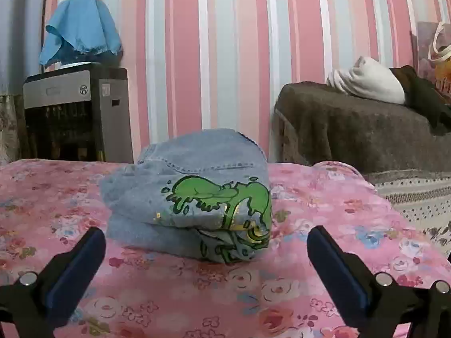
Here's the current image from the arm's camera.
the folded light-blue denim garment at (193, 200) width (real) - 19.3 cm
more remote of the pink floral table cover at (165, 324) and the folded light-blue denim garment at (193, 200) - The folded light-blue denim garment
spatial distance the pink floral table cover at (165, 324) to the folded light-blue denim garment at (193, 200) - 12.8 cm
